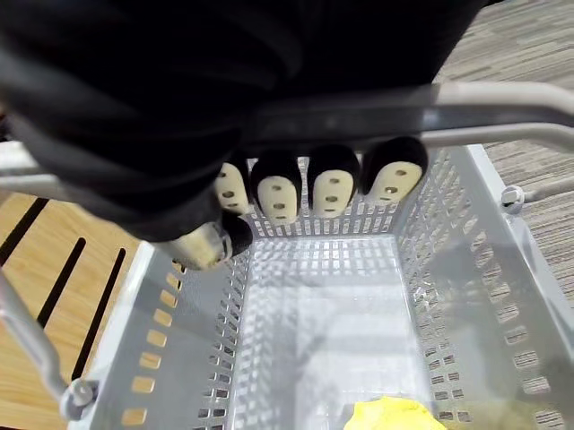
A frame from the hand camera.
Prompt: Which is the more faraway one, the spot at pixel <259, 402> or the spot at pixel <179, 325>? Reply in plain English.
Response: The farther one is the spot at pixel <259, 402>.

Prompt: What's the camera depth reading for the spot at pixel <507, 283>? Reply in plain English.
Response: 150 mm from the camera.

Prompt: How far into the scene is the spot at pixel <167, 318>, counting from the camera? Reply in plain English.
Response: Roughly 203 mm from the viewpoint.

Prompt: The spot at pixel <473, 88> further away than the spot at pixel <266, 256>?
Response: no

